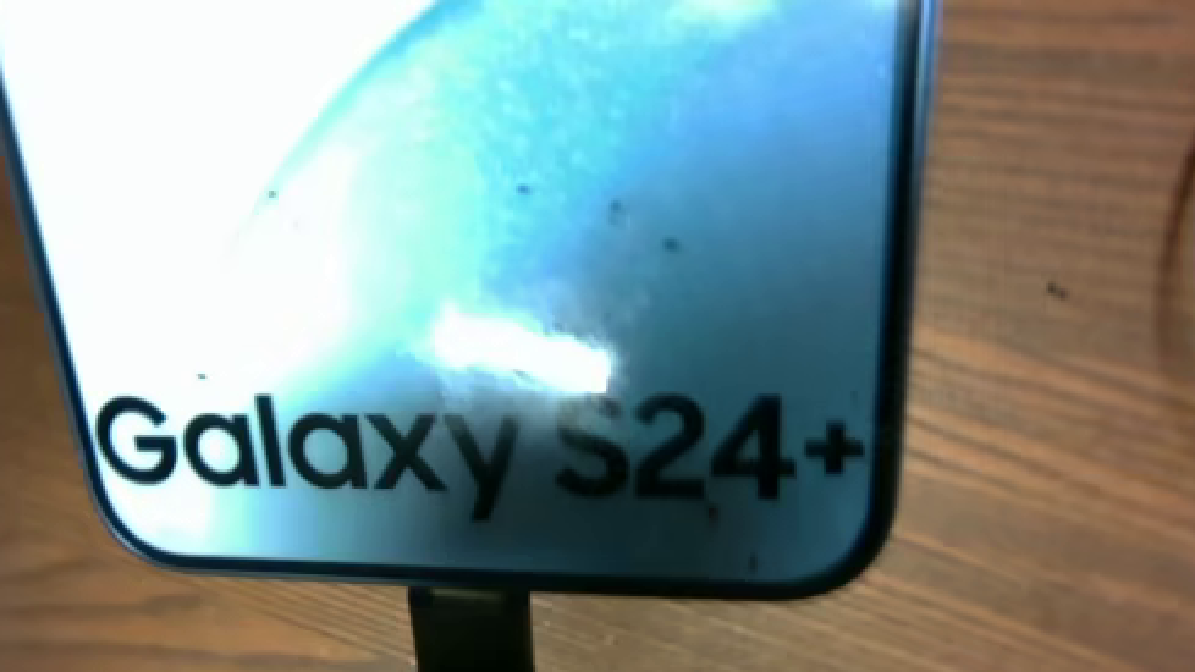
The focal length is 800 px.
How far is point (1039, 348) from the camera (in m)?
0.259
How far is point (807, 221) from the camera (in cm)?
6.0
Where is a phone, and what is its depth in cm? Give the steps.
Position in the image: (472, 248)
Opposite edges: (42, 299), (910, 299)
Apparent size = 910 - 42 = 868 px
Physical size ≈ 7.3 cm
Depth = focal length * physical size / apparent size = 800 * 7.3 / 868 = 6.7 cm
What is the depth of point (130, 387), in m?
0.071
